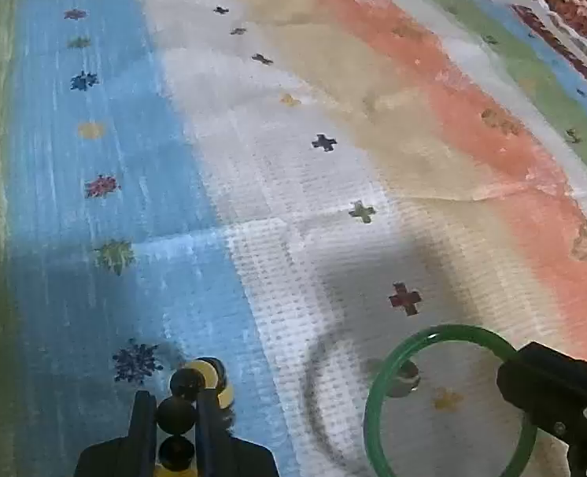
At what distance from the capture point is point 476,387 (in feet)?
0.766

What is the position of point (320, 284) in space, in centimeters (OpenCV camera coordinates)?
(1.4, 2.3, 25.0)

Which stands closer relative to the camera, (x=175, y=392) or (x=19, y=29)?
(x=175, y=392)

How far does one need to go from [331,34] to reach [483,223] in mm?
241

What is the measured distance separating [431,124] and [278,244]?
0.614ft

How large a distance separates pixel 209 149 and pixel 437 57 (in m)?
0.289

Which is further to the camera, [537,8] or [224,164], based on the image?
[537,8]

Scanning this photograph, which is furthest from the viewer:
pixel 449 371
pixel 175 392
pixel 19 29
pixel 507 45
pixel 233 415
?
pixel 507 45

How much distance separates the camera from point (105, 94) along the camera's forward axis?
319 mm

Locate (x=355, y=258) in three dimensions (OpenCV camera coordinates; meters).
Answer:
(0.034, 0.010, 0.265)

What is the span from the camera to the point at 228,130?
1.025 feet

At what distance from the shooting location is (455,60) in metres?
0.467

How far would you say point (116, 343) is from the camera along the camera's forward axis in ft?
0.681

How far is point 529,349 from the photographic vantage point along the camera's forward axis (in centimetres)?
17.2

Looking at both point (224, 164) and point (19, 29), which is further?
point (19, 29)

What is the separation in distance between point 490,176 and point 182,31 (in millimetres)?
280

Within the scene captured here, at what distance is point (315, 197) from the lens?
28.7 cm

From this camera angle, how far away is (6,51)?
1.110ft

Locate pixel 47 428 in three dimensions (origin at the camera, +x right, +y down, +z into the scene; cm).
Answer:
(-10.2, 8.1, 17.4)

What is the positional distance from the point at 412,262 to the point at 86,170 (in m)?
0.199

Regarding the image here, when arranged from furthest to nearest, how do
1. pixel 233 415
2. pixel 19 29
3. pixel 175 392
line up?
pixel 19 29 → pixel 233 415 → pixel 175 392

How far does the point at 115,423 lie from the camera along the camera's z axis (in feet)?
0.602

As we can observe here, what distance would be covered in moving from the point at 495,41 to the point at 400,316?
0.466 m
